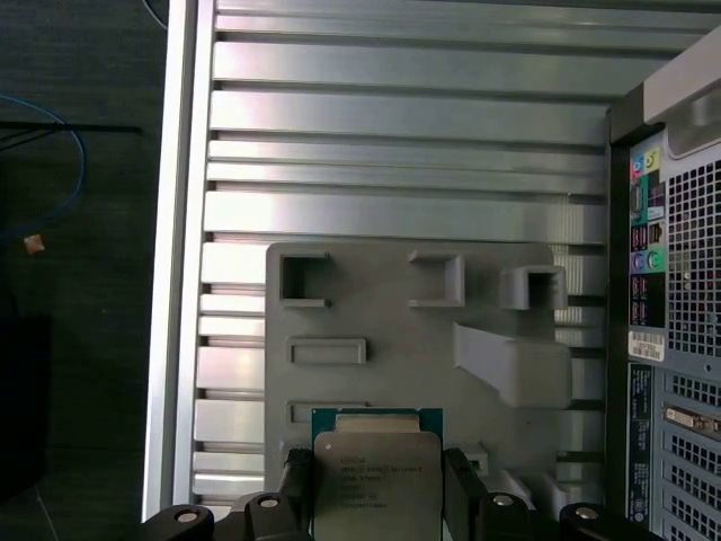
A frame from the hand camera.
Say the depth of the grey tray @ 384,293. Answer in a sentence. -> Its depth is about 334 millimeters.
In this photo, does pixel 264,124 lie less than 100 millimeters from the point the shot was taken from? Reply YES or NO. -> NO
Please report the distance between the lens and pixel 39,487. Tell me briefly. -> 1152 millimeters or so.
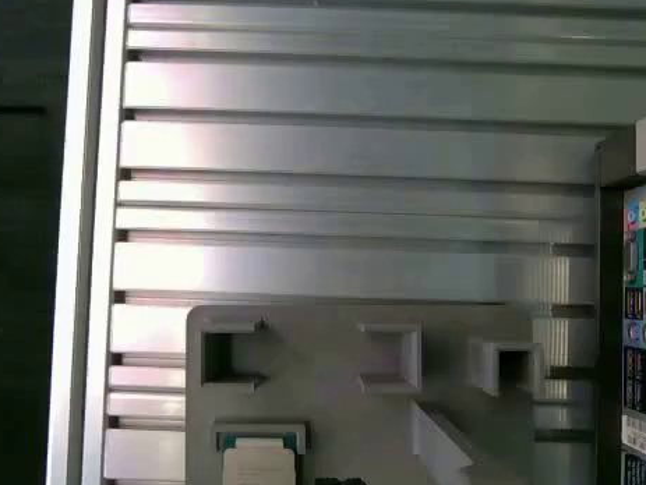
Say the depth of the cpu @ 256,480. Answer in a sentence. -> Its depth is about 321 millimeters.
In this photo, does pixel 95,194 lie less than 200 millimeters from the point the shot was taken from? Reply YES or NO. -> NO
Please report the distance between the lens and pixel 124,280. Tell me briefly. -> 352 millimeters or so.
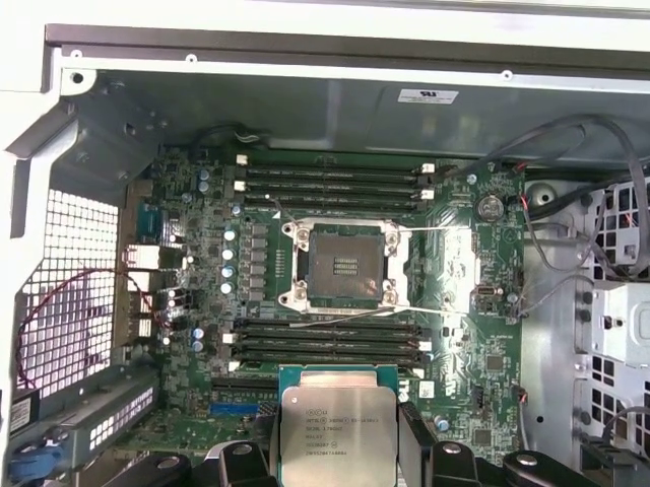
Say the depth of the motherboard @ 194,294. Answer in a sentence. -> Its depth is about 316 millimeters.
In this photo, does the cpu @ 337,431 lie less than 300 millimeters from the point the shot was taken from? Reply YES or NO. -> YES
Please report the distance between the lens and pixel 72,333. Tell me briefly. -> 234 millimeters or so.
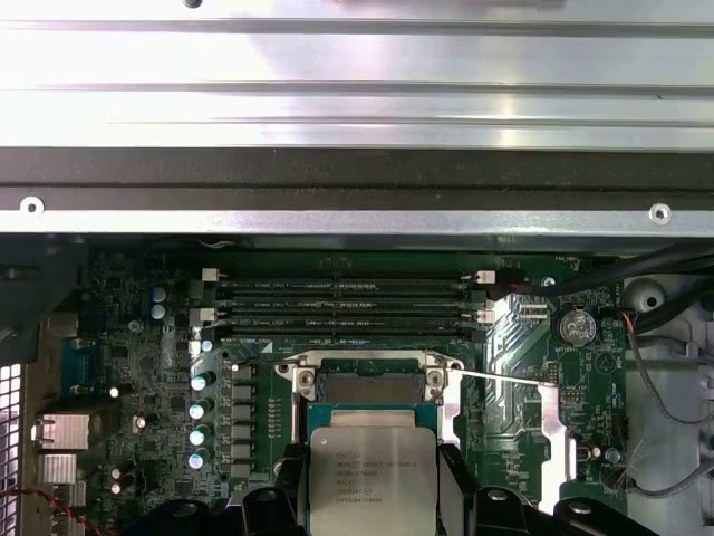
Say the depth of the cpu @ 368,467. Answer in a sentence. -> Its depth is about 142 millimeters.
In this photo, does pixel 474,223 lie less than 190 millimeters from the point the shot was taken from? Reply YES or NO. -> YES
Please report the distance between the lens and pixel 29,212. Tell me briefly. -> 95 millimeters or so.
